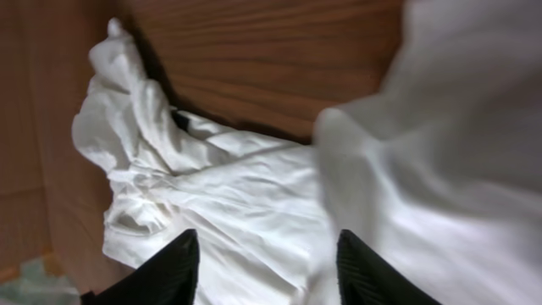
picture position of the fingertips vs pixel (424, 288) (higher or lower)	Higher
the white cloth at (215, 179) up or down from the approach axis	Down
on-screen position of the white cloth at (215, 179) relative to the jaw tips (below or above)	Above
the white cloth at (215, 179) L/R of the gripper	Left
